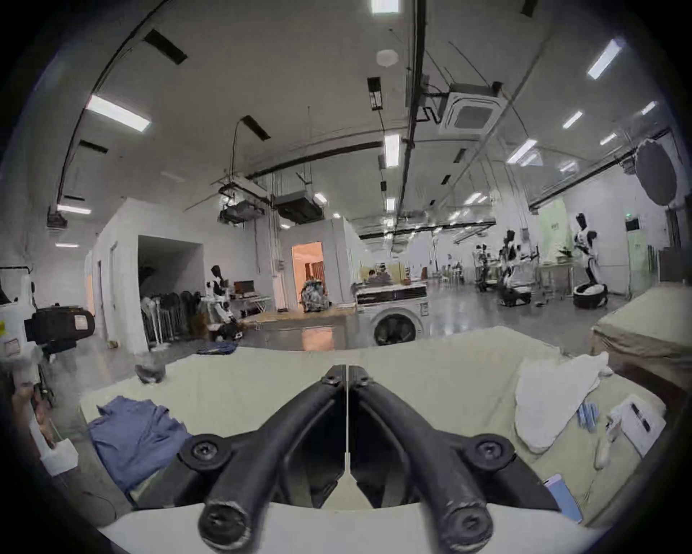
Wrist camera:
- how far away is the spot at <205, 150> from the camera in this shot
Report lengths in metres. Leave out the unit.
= 4.55
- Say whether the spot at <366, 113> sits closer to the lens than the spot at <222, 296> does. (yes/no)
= no
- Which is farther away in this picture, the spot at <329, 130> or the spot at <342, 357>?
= spot at <329, 130>
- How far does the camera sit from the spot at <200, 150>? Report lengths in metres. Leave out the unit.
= 4.45
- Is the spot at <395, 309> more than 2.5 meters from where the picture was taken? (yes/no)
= no
